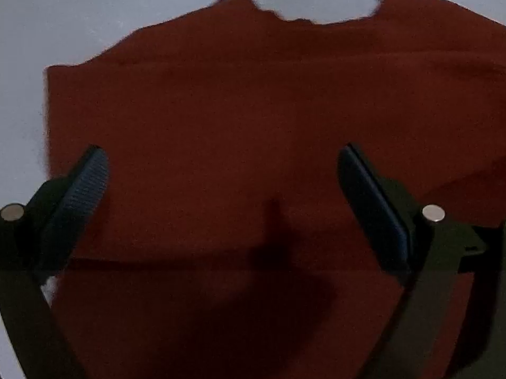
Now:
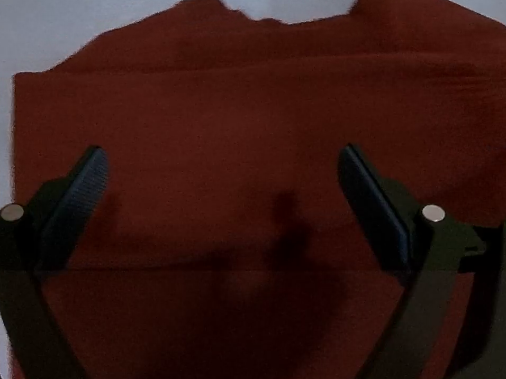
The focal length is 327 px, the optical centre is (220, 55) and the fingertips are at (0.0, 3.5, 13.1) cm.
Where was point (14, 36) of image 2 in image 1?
[43, 30]
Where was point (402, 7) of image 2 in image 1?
[422, 11]
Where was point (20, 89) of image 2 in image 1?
[54, 82]
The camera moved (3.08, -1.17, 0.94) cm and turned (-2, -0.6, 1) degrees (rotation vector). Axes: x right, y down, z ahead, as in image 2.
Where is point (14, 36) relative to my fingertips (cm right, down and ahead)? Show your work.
Match in image 1: (43, 30)
Lens distortion: too large to triangulate
Depth by eye ≈ 28.1 cm
Right of the camera ≈ -20.7 cm
Down from the camera ≈ -2.0 cm
From the fingertips = (right, down, depth) − fingertips = (-20.7, -2.0, 28.1) − (0.0, 3.5, 13.1) = (-20.7, -5.5, 15.0) cm
Between the fingers? no
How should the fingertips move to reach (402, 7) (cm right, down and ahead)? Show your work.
Match in image 1: (422, 11)
Lens distortion: too large to triangulate
Depth by eye ≈ 23.2 cm
Right of the camera ≈ 14.7 cm
Down from the camera ≈ -3.9 cm
From the fingertips = (right, down, depth) − fingertips = (14.7, -3.9, 23.2) − (0.0, 3.5, 13.1) = (14.7, -7.4, 10.1) cm
Between the fingers? no
